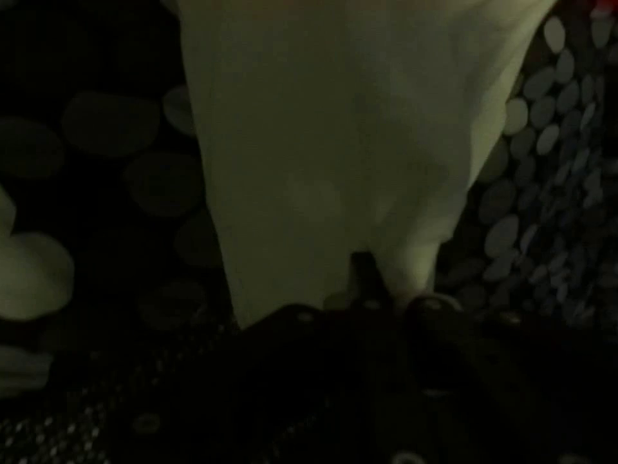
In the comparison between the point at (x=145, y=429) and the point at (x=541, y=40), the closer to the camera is the point at (x=145, y=429).
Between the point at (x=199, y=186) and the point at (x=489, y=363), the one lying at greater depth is the point at (x=199, y=186).
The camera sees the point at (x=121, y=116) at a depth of 26 centimetres.
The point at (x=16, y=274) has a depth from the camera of 27 centimetres.
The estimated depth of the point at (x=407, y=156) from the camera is 16 centimetres.
